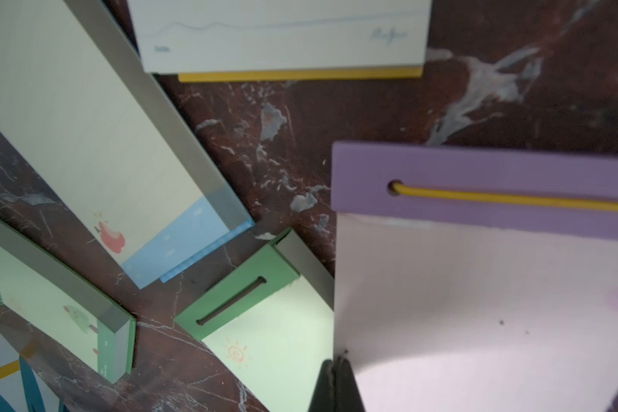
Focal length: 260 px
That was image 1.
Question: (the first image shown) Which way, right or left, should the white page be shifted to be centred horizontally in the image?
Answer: Right

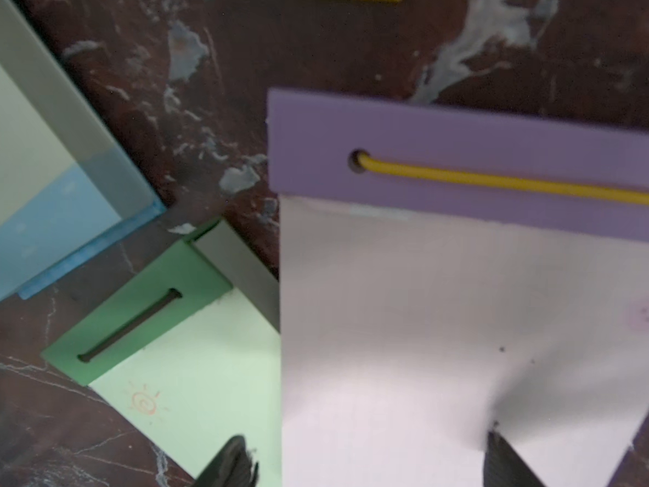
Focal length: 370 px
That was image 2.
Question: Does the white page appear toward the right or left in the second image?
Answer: Right

